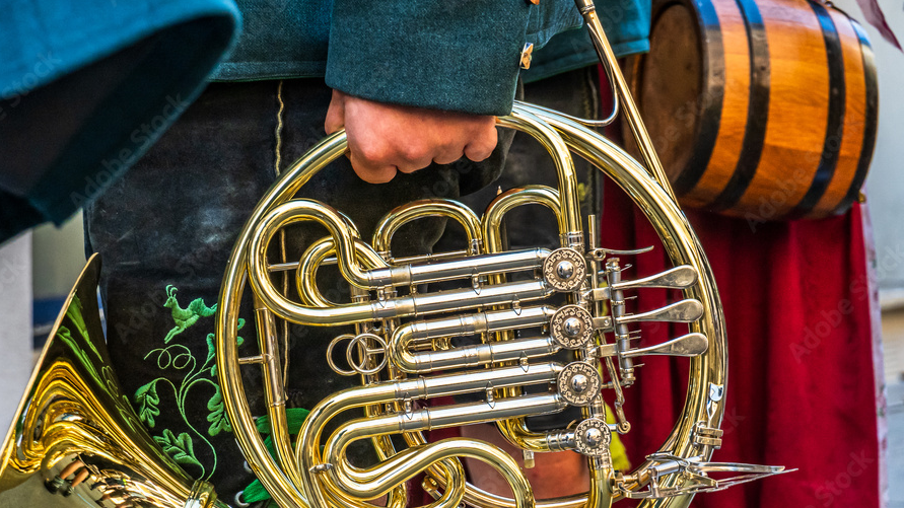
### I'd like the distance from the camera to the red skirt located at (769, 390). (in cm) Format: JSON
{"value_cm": 136.7}

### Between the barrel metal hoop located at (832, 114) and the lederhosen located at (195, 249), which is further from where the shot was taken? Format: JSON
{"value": "barrel metal hoop"}

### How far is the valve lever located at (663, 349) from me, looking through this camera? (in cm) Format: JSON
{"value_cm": 99.8}

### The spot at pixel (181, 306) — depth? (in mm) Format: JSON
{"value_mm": 950}

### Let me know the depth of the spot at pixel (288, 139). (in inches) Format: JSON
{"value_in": 37.8}

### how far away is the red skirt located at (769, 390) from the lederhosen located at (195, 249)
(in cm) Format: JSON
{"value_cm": 64.2}

